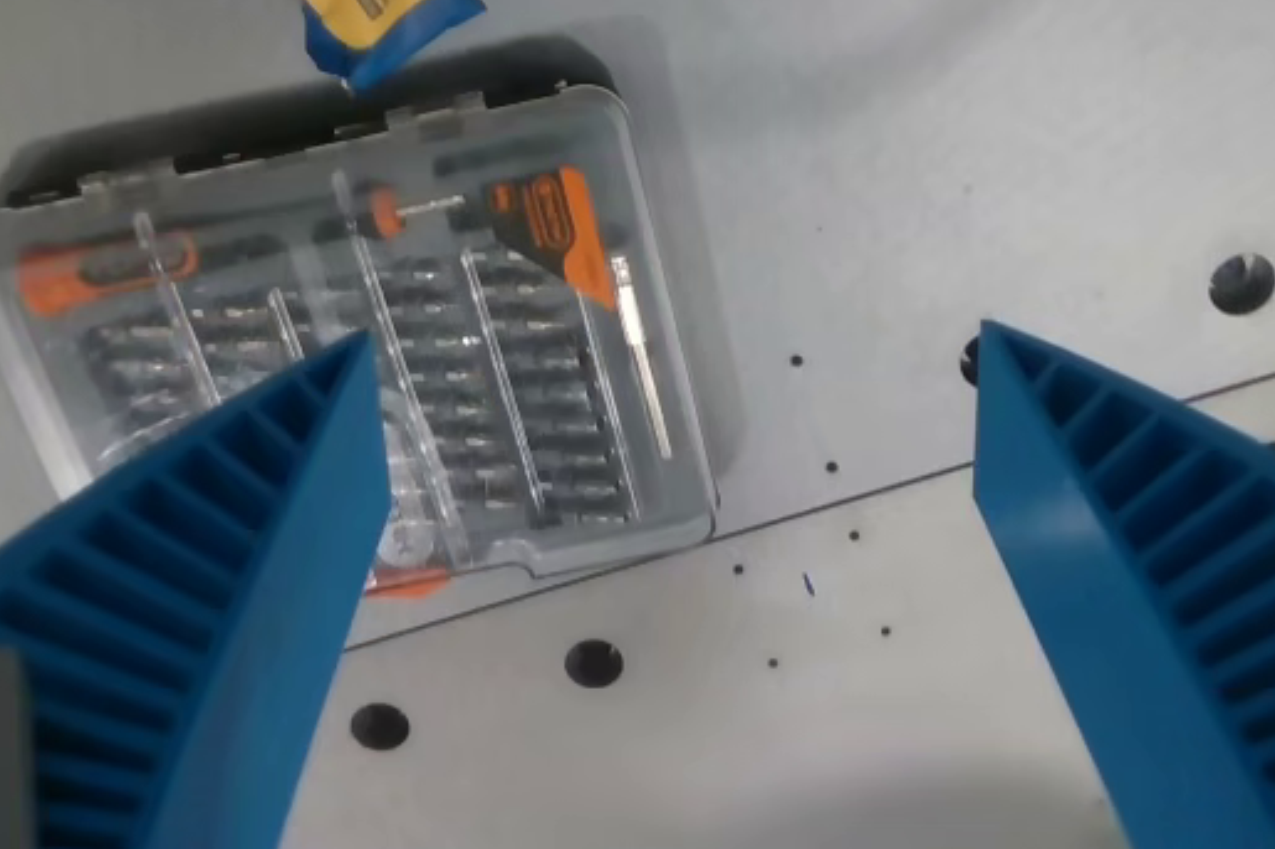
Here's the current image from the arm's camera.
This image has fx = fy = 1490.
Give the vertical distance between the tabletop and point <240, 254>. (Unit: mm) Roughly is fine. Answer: It's 19 mm up.
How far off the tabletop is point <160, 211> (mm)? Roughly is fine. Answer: It's 17 mm up.
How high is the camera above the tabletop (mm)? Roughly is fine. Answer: It's 376 mm up.
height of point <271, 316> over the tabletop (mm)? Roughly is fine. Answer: Its height is 19 mm.
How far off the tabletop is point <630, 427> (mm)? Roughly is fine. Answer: Its height is 22 mm.
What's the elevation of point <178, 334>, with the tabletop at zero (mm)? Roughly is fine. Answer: Its height is 20 mm.
